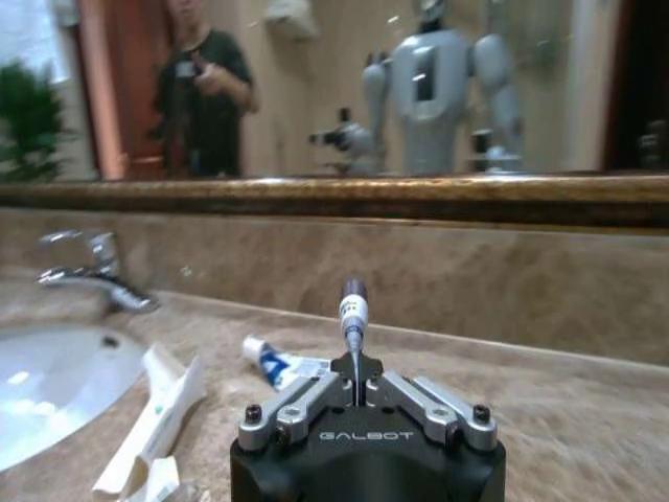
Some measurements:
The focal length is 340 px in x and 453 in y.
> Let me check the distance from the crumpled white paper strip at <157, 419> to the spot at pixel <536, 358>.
Around 455 millimeters, point to point.
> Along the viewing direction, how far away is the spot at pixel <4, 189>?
Maybe 876 millimeters.
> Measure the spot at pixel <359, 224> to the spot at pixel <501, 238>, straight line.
I get 204 millimeters.
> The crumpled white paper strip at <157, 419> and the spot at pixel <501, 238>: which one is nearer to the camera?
The nearer one is the crumpled white paper strip at <157, 419>.
